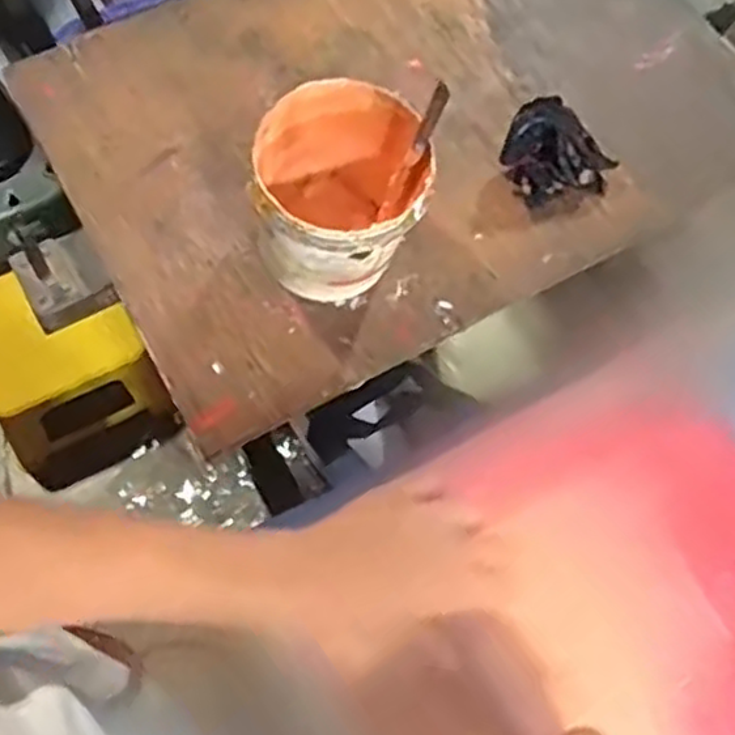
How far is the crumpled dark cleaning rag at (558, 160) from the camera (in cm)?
68.5
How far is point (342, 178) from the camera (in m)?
0.56
